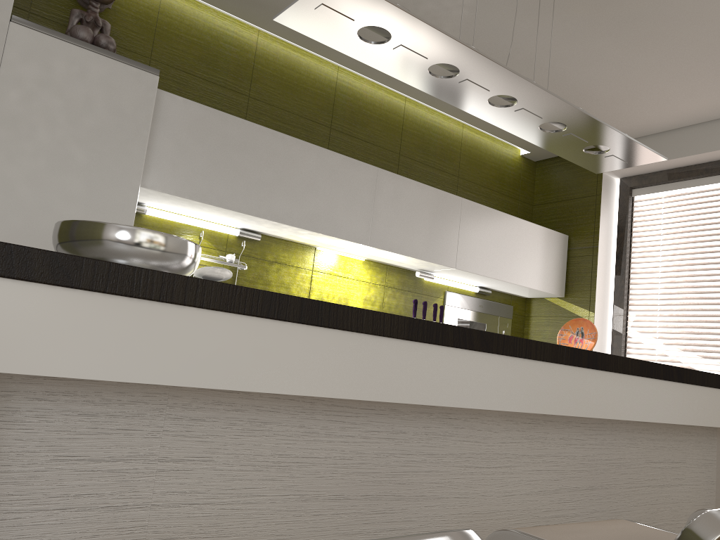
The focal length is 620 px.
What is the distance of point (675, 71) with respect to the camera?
10.4 feet

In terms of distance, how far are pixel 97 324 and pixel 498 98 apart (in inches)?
125

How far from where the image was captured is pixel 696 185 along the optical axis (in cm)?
386

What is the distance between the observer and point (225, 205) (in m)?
2.78

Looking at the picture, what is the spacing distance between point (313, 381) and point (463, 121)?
3.16m

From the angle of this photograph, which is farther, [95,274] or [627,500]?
[627,500]

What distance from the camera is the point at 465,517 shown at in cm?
180

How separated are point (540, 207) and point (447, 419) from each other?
3.13 m

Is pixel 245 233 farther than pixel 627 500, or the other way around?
pixel 245 233

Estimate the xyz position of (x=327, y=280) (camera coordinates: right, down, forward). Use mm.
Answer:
(-183, 57, 3491)

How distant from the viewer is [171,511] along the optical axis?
4.23 feet

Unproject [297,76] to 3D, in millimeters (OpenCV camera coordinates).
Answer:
(-347, -1066, 3443)

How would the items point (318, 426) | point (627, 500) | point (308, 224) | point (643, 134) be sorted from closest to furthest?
1. point (318, 426)
2. point (627, 500)
3. point (308, 224)
4. point (643, 134)

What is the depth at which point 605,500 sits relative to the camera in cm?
221

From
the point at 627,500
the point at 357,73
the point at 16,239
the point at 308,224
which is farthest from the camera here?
the point at 357,73

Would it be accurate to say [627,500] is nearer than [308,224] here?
Yes

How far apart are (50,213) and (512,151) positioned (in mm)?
3259

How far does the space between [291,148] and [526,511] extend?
1.91 meters

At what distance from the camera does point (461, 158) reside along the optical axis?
13.8 ft

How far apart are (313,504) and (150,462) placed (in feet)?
1.39

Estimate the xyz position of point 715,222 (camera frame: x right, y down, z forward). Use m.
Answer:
(2.14, -0.29, 3.76)

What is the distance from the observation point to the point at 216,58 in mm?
3157

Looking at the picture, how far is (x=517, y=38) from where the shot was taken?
3037 mm
